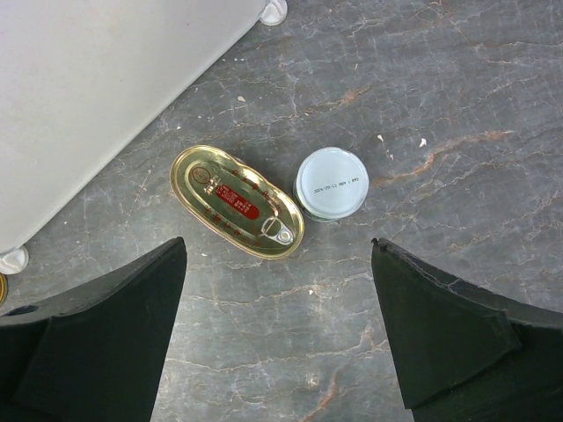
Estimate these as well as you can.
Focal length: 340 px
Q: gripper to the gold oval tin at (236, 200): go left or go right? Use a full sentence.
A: To bring the tool in line with the gold oval tin at (236, 200), nudge it left.
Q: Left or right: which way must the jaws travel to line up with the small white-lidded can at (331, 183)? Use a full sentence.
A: To bring the tool in line with the small white-lidded can at (331, 183), nudge it right.
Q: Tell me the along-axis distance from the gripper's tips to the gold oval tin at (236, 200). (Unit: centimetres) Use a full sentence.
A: The gripper's remaining advance to be level with the gold oval tin at (236, 200) is 14.2 cm.
